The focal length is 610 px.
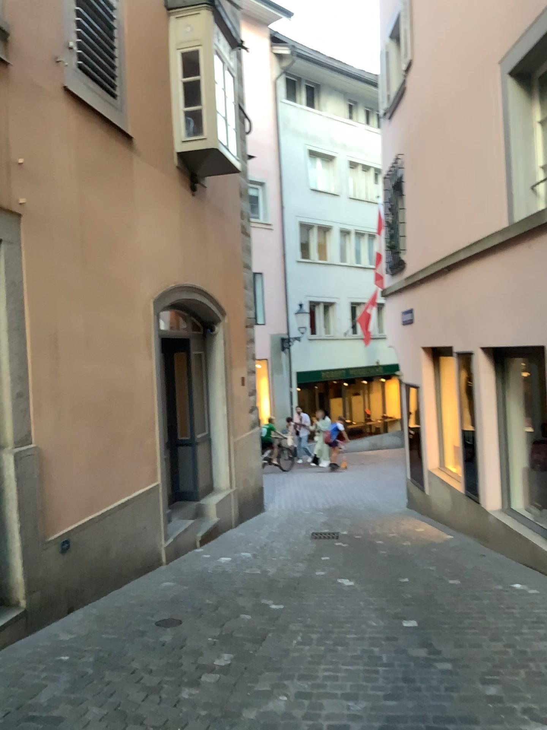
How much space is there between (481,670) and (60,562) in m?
2.87

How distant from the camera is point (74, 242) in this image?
479 centimetres

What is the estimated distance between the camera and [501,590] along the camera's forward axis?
4.82 meters

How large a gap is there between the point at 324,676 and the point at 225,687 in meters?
0.54

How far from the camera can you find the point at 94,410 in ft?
16.3

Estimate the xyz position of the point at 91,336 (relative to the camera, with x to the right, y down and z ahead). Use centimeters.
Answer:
(-148, -17, 500)

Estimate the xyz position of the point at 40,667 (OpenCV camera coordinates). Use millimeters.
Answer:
(-1307, 1743, 3436)

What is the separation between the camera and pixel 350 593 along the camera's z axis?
4.84 m

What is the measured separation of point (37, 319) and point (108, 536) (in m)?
1.88

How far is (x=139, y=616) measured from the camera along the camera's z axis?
14.2 ft

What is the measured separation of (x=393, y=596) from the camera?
4738 mm

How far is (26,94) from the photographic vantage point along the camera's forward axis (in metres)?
4.22

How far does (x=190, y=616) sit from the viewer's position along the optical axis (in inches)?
171

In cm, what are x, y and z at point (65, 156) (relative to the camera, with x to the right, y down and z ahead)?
(-160, -155, 473)

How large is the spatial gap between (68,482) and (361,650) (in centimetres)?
240

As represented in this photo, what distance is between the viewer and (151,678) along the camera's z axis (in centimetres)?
328
